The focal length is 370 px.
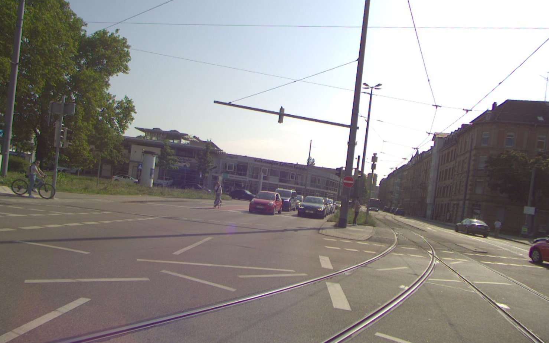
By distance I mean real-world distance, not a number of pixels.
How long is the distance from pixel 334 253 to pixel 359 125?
11.8 m

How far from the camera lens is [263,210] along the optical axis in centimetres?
2488

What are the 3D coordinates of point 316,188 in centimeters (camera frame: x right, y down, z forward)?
(880, 361, 7880)

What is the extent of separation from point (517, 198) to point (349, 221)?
3585 cm

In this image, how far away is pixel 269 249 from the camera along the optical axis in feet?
28.6

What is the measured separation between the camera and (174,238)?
822 cm

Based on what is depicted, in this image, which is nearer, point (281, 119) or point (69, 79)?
point (281, 119)

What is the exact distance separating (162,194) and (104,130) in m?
6.16

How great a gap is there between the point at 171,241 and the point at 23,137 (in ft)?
155

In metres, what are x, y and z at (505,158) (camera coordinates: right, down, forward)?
(28.60, -1.45, 47.14)

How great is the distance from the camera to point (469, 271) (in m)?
9.99

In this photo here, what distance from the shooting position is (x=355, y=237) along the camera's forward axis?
14450 mm

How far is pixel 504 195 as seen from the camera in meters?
55.1

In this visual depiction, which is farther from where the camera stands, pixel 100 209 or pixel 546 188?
pixel 546 188

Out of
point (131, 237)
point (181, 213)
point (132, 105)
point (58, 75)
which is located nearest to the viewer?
point (131, 237)

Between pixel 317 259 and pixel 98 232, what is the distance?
4.88 meters

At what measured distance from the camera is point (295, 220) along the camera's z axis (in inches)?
757

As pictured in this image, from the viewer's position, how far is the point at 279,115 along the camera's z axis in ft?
69.8

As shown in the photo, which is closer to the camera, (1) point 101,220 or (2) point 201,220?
(1) point 101,220

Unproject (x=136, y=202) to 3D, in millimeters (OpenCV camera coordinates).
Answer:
(-7379, 1583, 19113)

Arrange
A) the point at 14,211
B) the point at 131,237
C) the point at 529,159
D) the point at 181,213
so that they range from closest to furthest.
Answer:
the point at 131,237 → the point at 14,211 → the point at 181,213 → the point at 529,159

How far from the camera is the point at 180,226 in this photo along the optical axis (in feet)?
34.2

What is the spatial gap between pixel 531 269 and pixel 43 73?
112 feet
